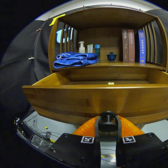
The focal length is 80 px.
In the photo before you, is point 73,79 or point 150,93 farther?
point 73,79

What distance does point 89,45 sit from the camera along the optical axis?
488mm

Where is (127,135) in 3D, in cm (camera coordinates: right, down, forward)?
(4.3, 6.9, 5.8)

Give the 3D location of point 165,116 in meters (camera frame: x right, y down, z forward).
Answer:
(0.181, 0.091, 0.083)

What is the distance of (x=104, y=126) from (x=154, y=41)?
0.488 m

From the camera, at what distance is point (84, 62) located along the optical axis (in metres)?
0.281

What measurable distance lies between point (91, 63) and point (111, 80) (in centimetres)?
15.7

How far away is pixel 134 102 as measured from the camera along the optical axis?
0.106 m

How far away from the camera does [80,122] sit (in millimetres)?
153

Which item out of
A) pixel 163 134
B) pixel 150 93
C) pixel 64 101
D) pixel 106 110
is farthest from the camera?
pixel 163 134

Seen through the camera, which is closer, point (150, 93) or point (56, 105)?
point (150, 93)

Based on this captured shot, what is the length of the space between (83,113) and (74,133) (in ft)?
0.225

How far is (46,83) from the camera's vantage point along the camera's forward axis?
11.75 inches

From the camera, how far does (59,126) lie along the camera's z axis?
2.754 ft

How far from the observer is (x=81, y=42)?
0.475 m

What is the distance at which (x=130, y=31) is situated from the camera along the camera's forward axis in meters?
0.293

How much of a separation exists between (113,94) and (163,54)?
339mm

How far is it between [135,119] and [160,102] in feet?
0.223

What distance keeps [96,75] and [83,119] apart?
0.313 metres

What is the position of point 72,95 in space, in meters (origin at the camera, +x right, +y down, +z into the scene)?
(-0.020, 0.022, 0.134)

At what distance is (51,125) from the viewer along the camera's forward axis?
88.3 centimetres

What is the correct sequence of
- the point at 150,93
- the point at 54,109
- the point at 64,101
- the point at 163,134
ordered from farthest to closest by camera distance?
the point at 163,134 > the point at 54,109 > the point at 64,101 > the point at 150,93

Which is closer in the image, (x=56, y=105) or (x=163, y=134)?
(x=56, y=105)
